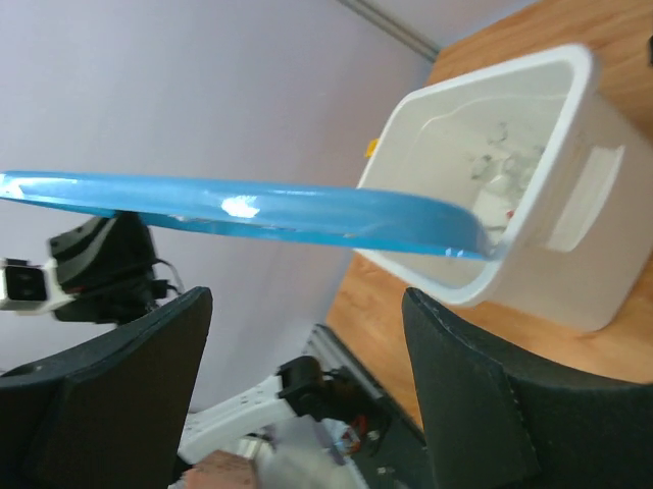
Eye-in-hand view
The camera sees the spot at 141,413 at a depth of 9 cm.
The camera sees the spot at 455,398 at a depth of 9 cm.
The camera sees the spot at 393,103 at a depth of 96 cm.
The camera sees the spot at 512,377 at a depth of 7 cm.
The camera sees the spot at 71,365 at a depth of 7 cm.
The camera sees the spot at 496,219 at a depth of 56 cm.
